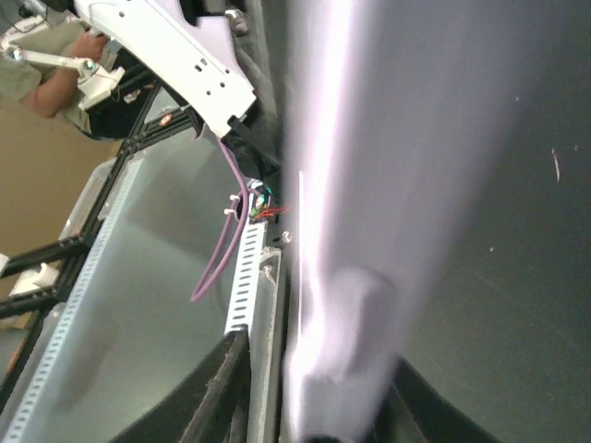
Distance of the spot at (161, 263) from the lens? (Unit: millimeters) Roughly 591 mm.
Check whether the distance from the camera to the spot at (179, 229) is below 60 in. yep
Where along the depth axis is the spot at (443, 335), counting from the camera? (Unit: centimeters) Approximately 32.6 cm.
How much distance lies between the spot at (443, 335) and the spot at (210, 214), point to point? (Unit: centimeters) My estimate is 40.6 cm.
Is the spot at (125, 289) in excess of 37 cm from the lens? yep
